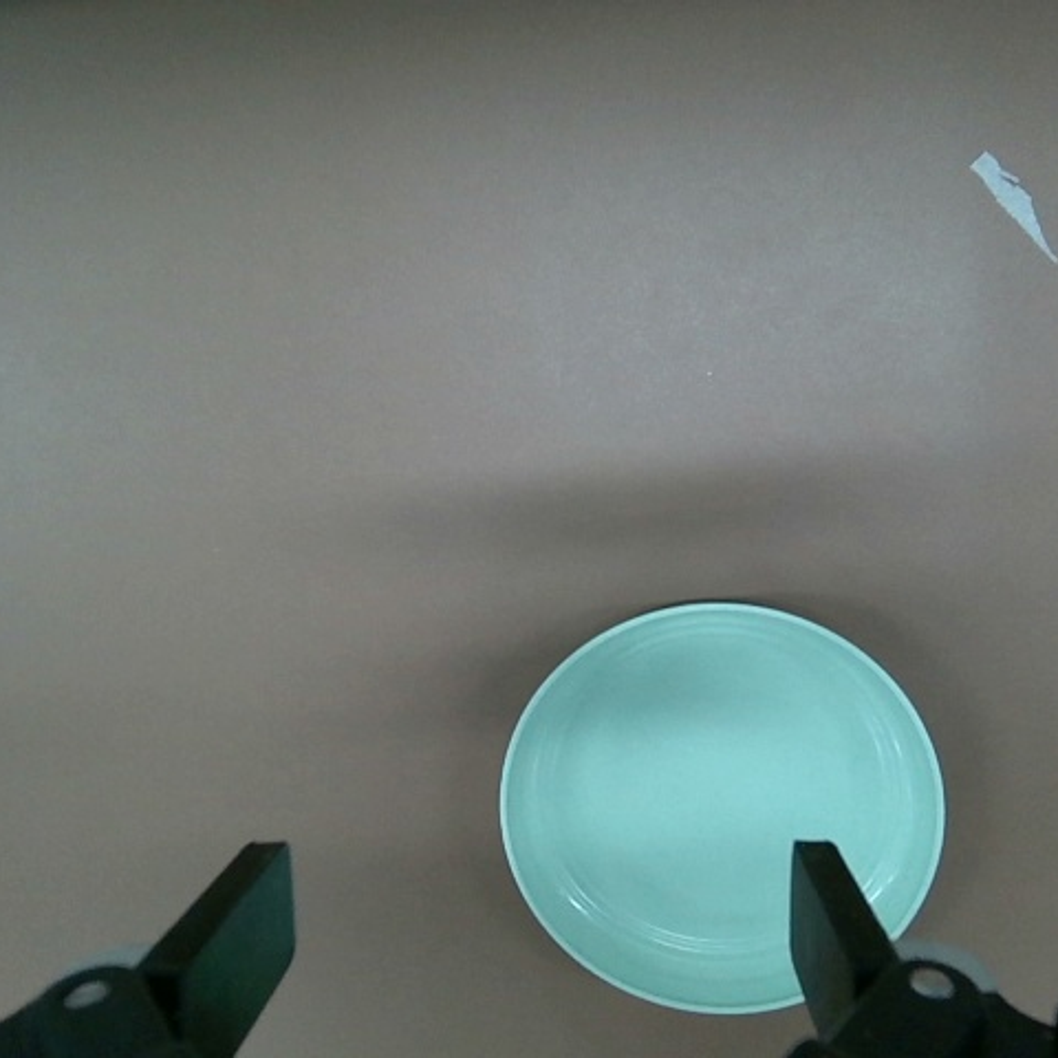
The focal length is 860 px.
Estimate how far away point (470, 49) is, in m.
0.363
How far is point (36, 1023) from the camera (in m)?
0.099
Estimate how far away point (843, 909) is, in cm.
12.4
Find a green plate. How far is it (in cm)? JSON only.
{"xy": [715, 732], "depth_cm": 39.7}
